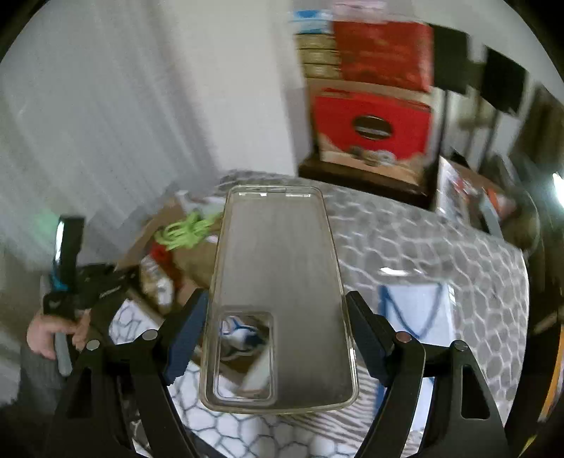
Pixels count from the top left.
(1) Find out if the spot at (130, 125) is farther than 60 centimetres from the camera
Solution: No
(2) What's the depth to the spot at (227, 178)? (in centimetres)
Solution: The depth is 41.9 centimetres.
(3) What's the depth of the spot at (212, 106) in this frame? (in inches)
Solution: 13.8 inches from the camera.
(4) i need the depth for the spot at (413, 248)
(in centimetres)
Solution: That's 24.6 centimetres.
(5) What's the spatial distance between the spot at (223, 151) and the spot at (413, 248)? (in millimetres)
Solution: My estimate is 389 millimetres.
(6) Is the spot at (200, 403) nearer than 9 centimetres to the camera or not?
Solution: No
